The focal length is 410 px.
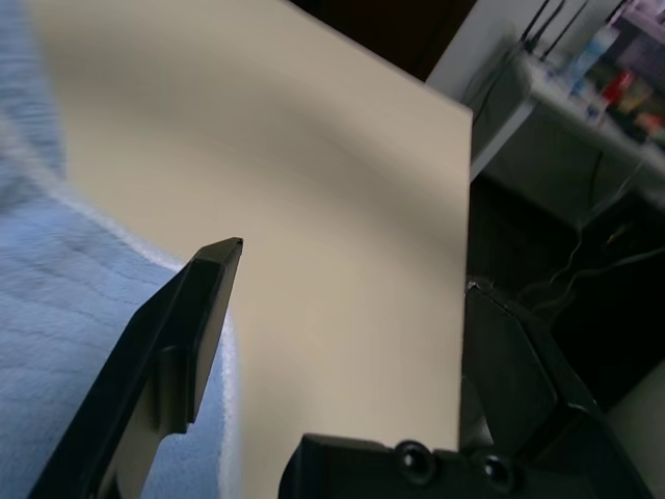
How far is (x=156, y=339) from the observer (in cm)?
7.5

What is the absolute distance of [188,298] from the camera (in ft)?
0.28
